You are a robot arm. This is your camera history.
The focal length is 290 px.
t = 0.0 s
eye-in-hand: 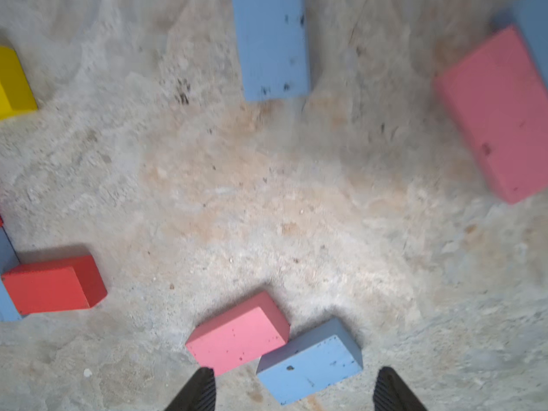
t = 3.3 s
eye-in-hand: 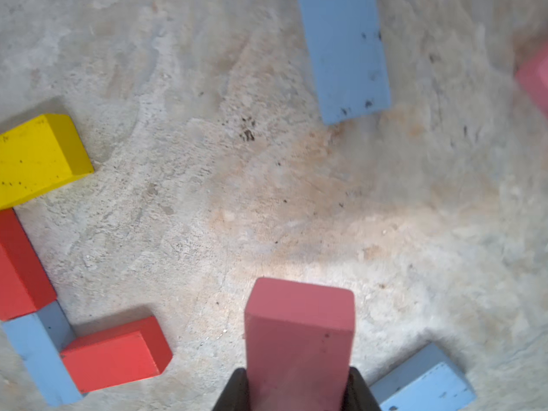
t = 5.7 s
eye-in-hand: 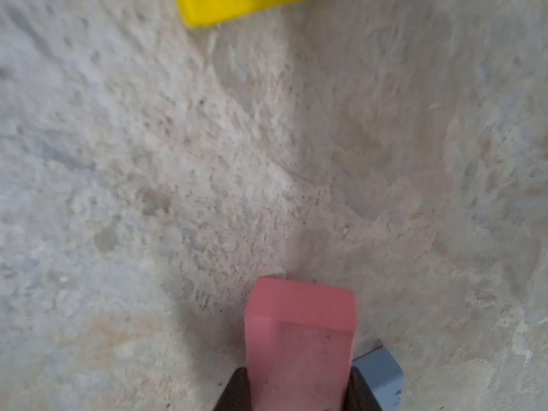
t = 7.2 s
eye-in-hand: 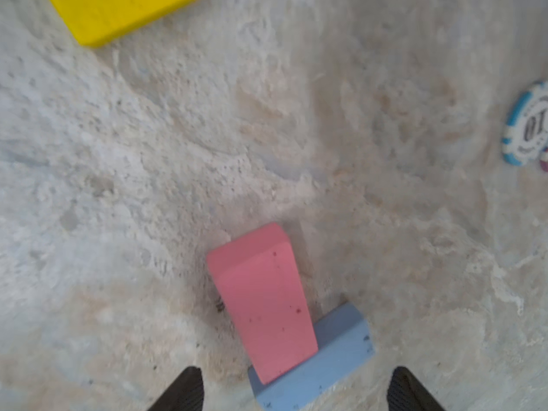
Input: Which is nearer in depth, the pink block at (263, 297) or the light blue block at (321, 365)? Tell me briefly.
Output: Going with the pink block.
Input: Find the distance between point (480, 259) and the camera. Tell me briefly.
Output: Estimated at 17.7 centimeters.
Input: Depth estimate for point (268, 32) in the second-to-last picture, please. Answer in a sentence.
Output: Its depth is about 5.9 centimeters.
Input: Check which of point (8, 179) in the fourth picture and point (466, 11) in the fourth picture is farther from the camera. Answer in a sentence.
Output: Point (466, 11) in the fourth picture is the farther one.
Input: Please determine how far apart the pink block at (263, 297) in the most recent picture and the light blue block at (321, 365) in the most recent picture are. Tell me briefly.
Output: About 5.3 centimeters, straight-line.
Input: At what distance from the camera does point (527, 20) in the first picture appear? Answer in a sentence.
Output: I'd estimate 10.3 centimeters.
